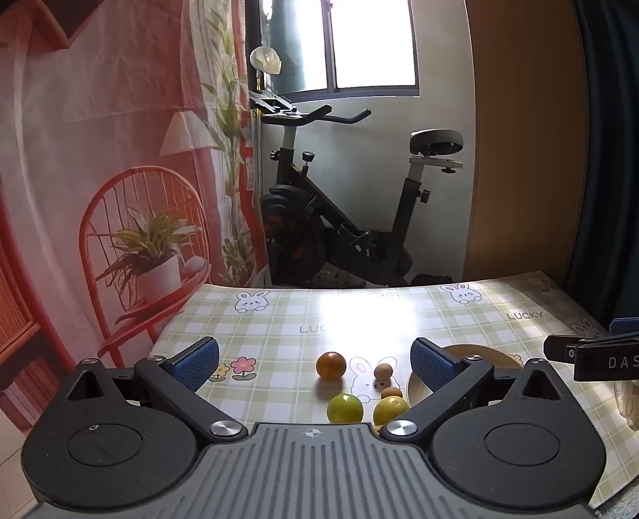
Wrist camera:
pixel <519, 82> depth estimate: 47.8 cm
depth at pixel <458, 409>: 7.0 cm
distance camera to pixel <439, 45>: 98.4 cm
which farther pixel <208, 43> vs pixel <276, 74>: pixel <276, 74>
